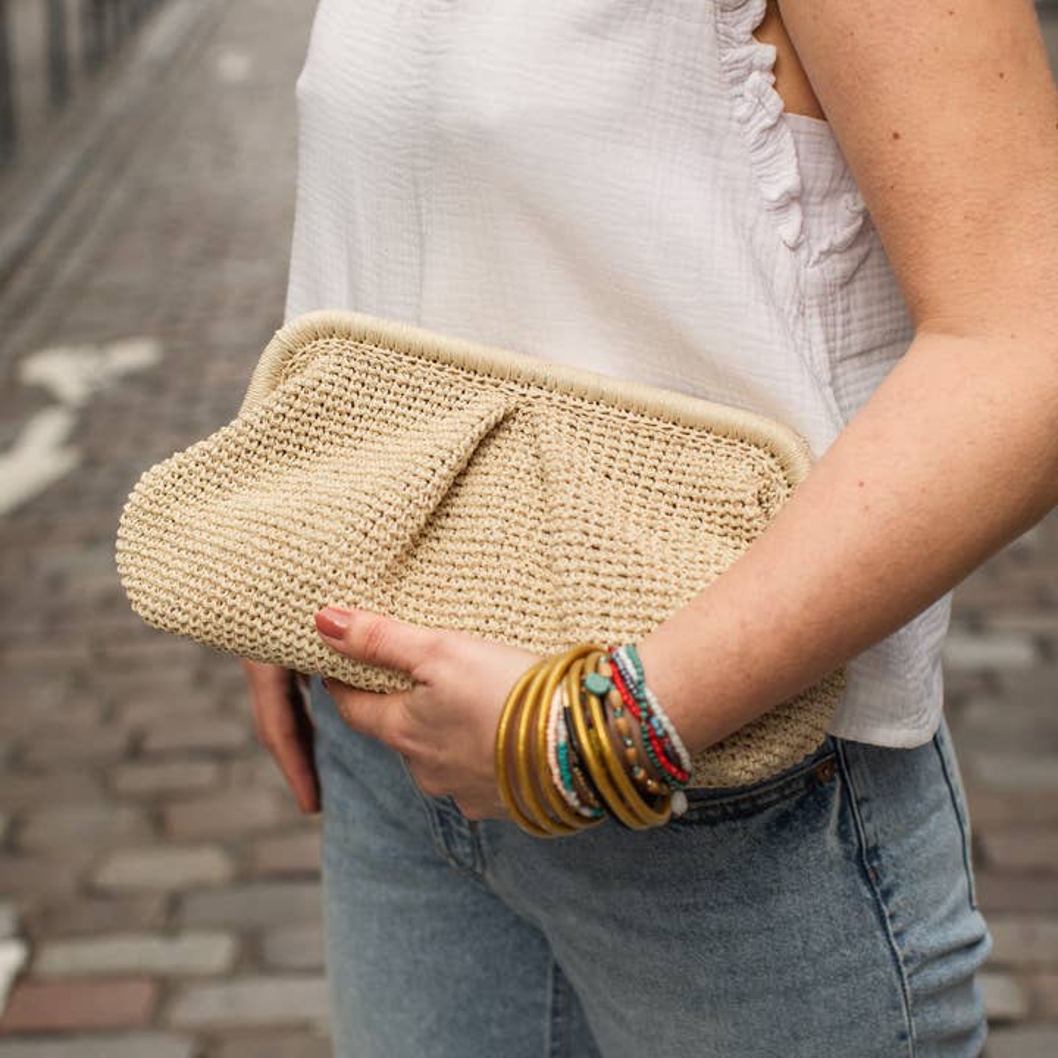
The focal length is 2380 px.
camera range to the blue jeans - 102.3 cm.
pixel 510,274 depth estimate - 101.7 cm.
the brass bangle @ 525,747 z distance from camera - 93.5 cm.
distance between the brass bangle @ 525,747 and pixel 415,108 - 27.4 cm.
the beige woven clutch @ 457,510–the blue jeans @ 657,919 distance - 19.6 cm.
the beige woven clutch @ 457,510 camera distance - 101.0 cm.
